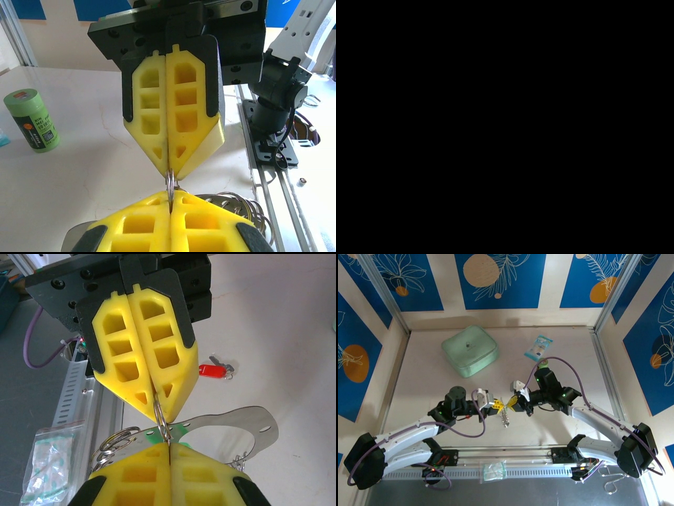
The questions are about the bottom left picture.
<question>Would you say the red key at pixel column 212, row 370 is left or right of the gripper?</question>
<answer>Right</answer>
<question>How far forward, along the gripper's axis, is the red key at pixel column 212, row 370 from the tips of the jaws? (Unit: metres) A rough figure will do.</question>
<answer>0.24 metres</answer>
